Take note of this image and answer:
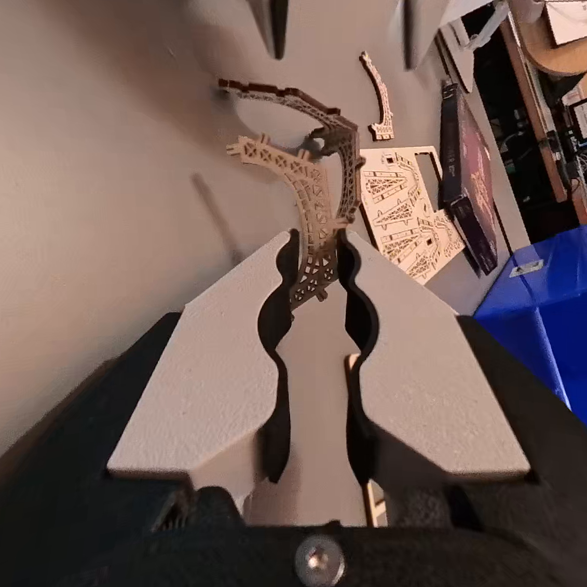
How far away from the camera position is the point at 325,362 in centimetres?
17.2

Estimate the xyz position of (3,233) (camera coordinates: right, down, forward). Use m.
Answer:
(-0.063, -0.014, 0.095)

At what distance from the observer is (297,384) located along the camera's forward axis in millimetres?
157

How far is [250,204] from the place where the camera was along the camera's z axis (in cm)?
15.7

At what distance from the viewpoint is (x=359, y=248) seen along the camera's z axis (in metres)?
0.118

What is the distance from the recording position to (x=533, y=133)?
1.460 m

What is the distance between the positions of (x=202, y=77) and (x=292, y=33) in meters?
0.085

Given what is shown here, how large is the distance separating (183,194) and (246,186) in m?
0.030

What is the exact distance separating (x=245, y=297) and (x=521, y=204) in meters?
1.997

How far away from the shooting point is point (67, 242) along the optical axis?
105mm

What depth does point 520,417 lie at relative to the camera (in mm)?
70

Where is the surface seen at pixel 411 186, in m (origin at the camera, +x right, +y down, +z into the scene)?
(0.084, -0.076, 0.284)

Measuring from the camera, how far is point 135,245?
118 mm

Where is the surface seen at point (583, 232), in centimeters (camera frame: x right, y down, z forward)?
(31.8, -6.8, 43.4)

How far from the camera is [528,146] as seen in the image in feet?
4.882
